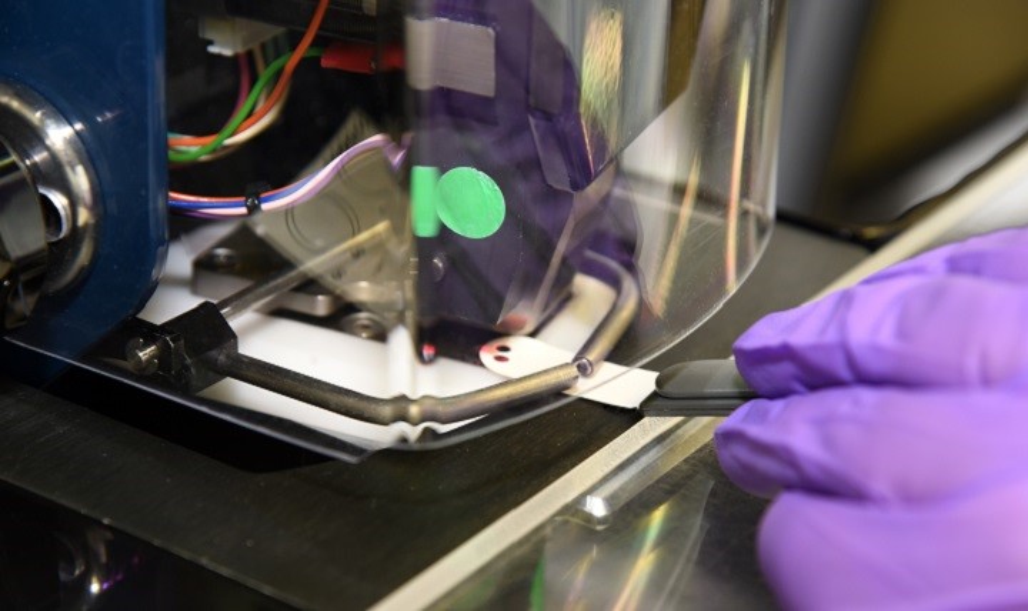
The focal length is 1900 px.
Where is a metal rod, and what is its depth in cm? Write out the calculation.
Position in the image: (436, 404)
Edges: (213, 370), (607, 353)
Apparent size = √((607 − 213)² + (370 − 353)²) = 394 px
Actual size ≈ 11.4 cm
Distance = focal length × actual size / apparent size = 1900 × 11.4 / 394 = 55.0 cm
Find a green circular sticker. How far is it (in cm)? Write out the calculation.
Position in the image: (470, 203)
Edges: (446, 173), (494, 231)
Apparent size = √((494 − 446)² + (231 − 173)²) = 75 px
Actual size ≈ 2.2 cm
Distance = focal length × actual size / apparent size = 1900 × 2.2 / 75 = 55.7 cm
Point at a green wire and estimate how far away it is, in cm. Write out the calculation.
Position in the image: (240, 113)
Edges: (173, 162), (317, 47)
Apparent size = √((317 − 173)² + (162 − 47)²) = 184 px
Actual size ≈ 5.7 cm
Distance = focal length × actual size / apparent size = 1900 × 5.7 / 184 = 58.9 cm
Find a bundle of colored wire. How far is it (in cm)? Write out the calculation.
Position in the image: (289, 192)
Edges: (172, 209), (406, 149)
Apparent size = √((406 − 172)² + (209 − 149)²) = 242 px
Actual size ≈ 7.4 cm
Distance = focal length × actual size / apparent size = 1900 × 7.4 / 242 = 58.1 cm
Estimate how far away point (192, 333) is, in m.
0.554
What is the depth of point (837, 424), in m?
0.480
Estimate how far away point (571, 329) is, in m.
0.598
